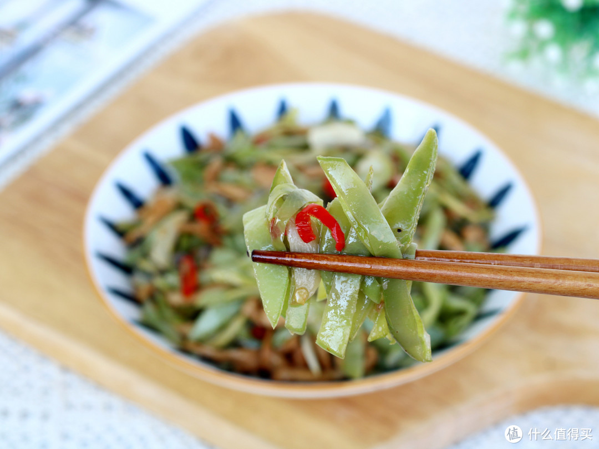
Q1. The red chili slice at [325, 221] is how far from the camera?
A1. 23.1 centimeters.

